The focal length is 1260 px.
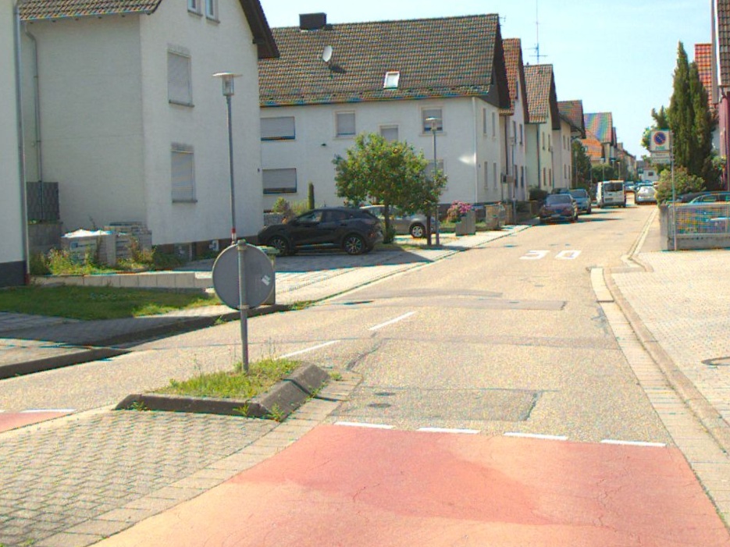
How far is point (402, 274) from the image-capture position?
3305 centimetres

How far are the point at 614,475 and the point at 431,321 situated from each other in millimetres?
10972

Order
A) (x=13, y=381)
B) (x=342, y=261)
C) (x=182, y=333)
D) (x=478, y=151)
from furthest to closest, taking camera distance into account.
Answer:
(x=478, y=151), (x=342, y=261), (x=182, y=333), (x=13, y=381)

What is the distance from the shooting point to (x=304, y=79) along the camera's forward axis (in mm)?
70541

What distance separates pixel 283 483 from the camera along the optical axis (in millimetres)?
8060

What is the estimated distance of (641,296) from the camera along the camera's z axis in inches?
927

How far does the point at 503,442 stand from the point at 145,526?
10.8ft

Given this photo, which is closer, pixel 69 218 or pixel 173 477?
pixel 173 477

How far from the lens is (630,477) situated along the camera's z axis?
318 inches

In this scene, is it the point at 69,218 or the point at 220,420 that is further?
the point at 69,218

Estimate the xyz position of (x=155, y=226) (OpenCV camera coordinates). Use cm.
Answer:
(-600, -128, 3631)

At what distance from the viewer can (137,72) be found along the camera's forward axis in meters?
35.7

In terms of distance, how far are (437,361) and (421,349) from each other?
1091mm

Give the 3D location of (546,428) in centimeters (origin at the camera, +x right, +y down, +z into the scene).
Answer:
(144, 117, 999)

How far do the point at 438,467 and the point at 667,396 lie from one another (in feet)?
13.5

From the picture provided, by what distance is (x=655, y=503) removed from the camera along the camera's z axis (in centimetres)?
739

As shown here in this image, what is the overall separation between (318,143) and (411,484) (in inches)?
2438

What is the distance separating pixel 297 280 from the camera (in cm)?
3152

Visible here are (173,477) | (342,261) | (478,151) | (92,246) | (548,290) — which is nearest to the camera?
(173,477)

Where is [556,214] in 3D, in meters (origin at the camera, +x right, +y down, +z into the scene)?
(10.36, -3.06, 67.78)

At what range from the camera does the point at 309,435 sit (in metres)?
9.77

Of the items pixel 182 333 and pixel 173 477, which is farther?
pixel 182 333

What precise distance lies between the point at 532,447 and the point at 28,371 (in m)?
7.87
